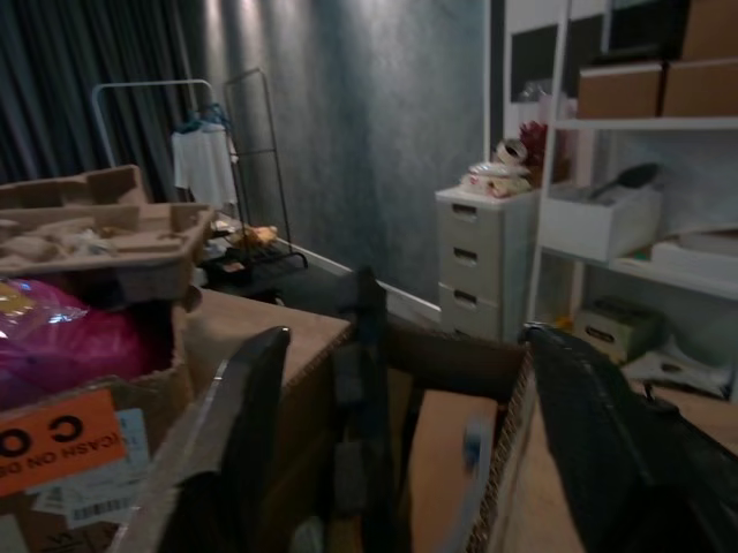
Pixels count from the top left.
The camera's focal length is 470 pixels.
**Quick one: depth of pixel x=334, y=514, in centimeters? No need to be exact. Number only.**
26

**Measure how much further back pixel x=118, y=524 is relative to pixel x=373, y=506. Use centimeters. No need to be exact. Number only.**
9

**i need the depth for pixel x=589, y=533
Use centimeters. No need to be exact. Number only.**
8

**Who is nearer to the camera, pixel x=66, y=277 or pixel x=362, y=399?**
pixel x=362, y=399

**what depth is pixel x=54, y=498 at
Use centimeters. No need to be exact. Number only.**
32

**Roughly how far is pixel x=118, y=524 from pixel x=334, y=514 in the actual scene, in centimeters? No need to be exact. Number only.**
19

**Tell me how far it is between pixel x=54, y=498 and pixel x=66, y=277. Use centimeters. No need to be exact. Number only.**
19

